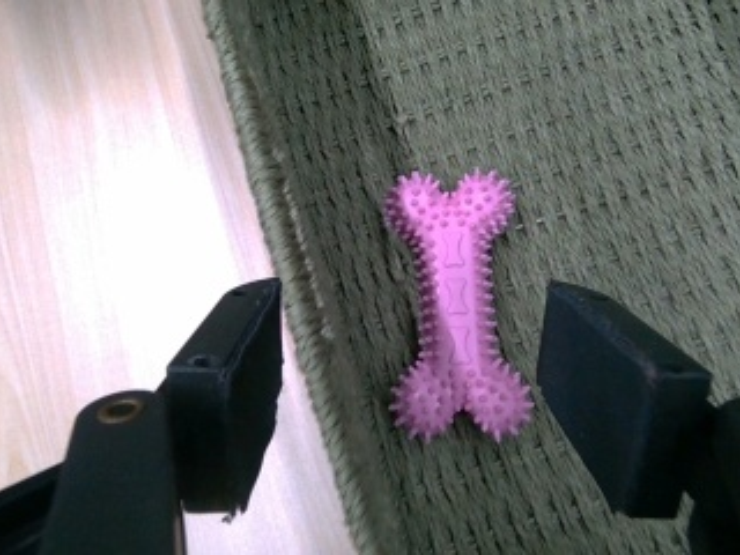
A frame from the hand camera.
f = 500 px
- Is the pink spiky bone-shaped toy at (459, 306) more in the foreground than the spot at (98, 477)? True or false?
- False.
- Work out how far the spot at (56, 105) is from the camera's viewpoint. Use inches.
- 11.3 inches.
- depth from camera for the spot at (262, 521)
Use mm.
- 234 millimeters.
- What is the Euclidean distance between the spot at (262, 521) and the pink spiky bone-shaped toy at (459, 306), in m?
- 0.137 meters.
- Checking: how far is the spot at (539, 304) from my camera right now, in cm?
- 23.8 centimeters.
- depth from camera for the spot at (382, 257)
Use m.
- 0.249 meters.
